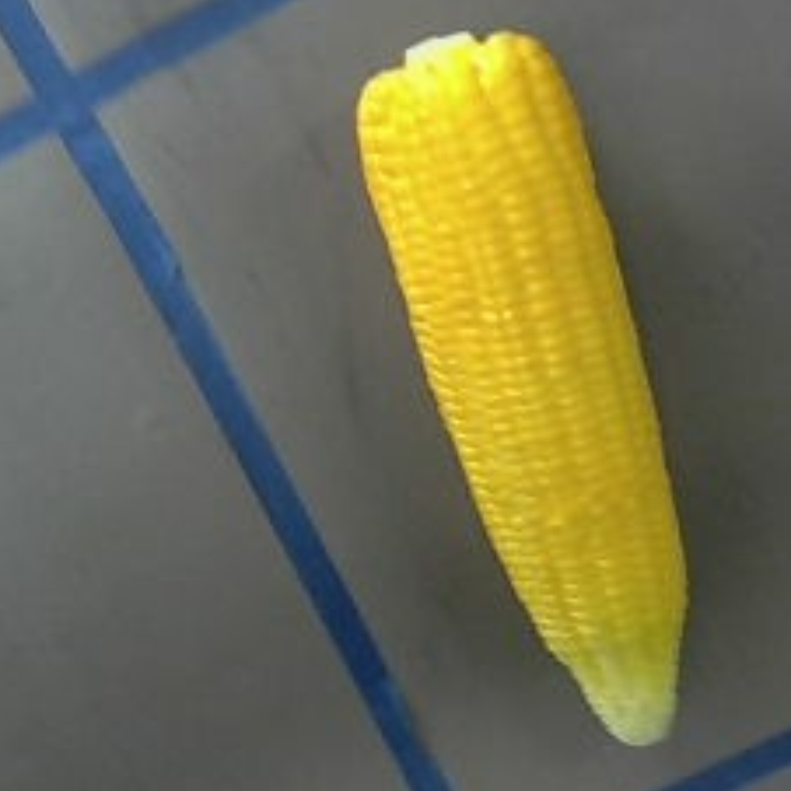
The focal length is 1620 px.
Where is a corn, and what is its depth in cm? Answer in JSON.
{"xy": [474, 152], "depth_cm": 35.7}
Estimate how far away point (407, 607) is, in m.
0.428
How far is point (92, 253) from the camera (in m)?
0.407
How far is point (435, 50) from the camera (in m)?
0.367
